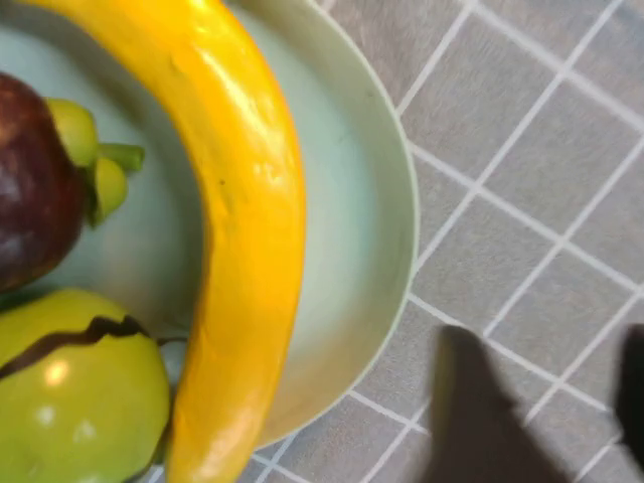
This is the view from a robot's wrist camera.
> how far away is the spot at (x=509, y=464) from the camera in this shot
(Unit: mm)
roughly 66 mm
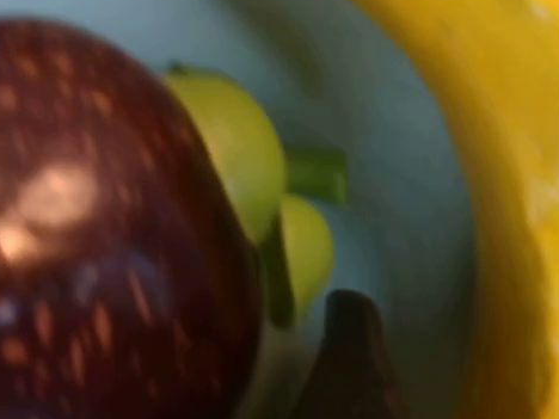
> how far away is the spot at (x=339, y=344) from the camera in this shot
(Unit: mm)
roughly 93 mm
